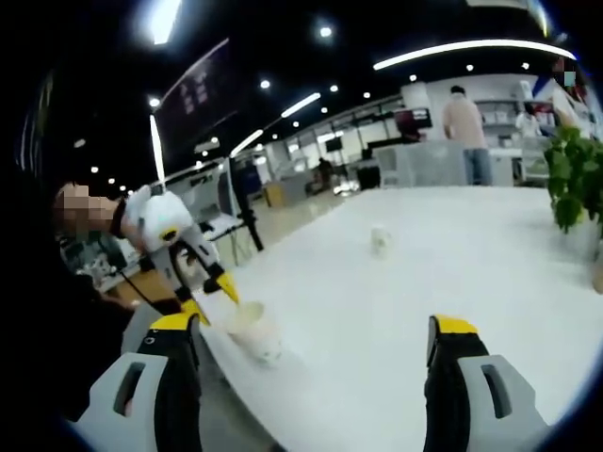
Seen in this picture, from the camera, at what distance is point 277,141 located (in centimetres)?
533.1

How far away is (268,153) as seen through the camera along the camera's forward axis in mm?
5367

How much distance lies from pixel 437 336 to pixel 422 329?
247 millimetres

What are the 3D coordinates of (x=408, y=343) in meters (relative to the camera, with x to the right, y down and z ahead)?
(0.148, 0.174, 0.244)

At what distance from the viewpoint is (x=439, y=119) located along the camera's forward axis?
3519 mm

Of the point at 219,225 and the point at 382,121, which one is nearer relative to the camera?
the point at 219,225

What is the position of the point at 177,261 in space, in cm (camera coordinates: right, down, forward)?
(-20.1, 4.8, 25.1)

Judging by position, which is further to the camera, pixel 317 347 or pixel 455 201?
pixel 455 201

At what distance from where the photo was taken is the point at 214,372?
0.896 ft

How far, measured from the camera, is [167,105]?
629mm

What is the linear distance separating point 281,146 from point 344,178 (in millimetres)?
2113

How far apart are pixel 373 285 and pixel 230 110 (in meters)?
0.69

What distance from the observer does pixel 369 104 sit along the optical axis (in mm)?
4903

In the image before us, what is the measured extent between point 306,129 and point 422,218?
5.58m

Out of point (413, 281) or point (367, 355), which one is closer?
point (367, 355)

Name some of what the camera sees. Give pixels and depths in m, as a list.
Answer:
- person (465, 136): 1.562 m
- table (452, 273): 0.341 m

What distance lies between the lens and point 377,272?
0.45 m

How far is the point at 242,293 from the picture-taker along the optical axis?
1.721 ft
